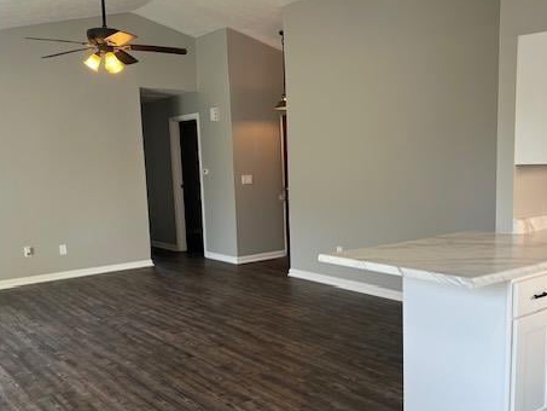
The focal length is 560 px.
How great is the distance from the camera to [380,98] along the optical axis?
5.41m

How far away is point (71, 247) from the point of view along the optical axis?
7155 millimetres

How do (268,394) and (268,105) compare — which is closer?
(268,394)

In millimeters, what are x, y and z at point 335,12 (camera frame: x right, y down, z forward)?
(630, -1961, 5789)

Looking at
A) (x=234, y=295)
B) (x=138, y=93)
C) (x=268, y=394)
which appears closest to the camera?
(x=268, y=394)

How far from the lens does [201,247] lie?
9149mm

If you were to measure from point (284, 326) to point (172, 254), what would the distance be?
4.43 meters

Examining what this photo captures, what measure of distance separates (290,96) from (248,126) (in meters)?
1.31

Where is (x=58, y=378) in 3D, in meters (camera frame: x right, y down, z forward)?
(-1.44, 1.16, 3.69)

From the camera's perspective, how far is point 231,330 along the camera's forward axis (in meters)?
4.63

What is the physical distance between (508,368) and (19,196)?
604 cm

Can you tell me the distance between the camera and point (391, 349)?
3.99 metres

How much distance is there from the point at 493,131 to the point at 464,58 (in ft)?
2.19

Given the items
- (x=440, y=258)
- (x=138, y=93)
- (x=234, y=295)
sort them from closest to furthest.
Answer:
1. (x=440, y=258)
2. (x=234, y=295)
3. (x=138, y=93)

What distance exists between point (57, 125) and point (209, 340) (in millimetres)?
3981

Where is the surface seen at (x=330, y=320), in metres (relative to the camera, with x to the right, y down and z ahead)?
(0.49, 1.00, 4.77)

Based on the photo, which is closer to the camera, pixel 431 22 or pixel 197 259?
pixel 431 22

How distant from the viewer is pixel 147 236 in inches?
305

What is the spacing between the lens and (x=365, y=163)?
18.5 feet

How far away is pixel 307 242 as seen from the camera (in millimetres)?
6395

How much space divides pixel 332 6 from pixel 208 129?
111 inches

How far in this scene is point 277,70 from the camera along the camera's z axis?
790 cm

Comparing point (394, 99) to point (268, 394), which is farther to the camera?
point (394, 99)
